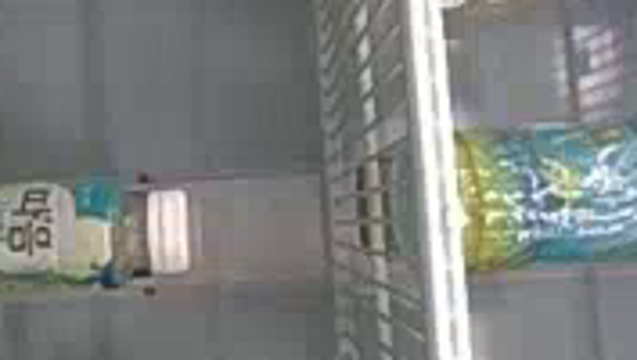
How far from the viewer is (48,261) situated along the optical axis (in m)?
0.34

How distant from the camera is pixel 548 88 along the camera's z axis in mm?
684

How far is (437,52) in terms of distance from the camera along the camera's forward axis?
30.2cm

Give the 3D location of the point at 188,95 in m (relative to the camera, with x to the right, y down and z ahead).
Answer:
(-0.110, -0.071, 0.649)

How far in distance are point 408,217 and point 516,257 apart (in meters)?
0.05

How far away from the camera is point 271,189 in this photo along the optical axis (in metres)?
0.64

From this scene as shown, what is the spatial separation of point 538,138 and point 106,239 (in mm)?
196

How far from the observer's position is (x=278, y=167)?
0.66 m

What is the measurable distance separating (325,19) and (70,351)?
1.116ft

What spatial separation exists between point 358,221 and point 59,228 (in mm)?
217

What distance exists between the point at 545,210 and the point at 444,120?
0.254ft

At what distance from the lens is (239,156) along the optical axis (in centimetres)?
65.3

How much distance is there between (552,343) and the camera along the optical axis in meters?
0.67

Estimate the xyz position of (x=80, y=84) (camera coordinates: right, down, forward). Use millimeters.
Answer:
(-202, -81, 640)

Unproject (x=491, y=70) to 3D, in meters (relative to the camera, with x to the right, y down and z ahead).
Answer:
(0.136, -0.091, 0.680)

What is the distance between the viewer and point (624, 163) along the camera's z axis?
359 millimetres

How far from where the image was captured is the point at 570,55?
0.69 m

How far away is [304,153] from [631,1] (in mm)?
291
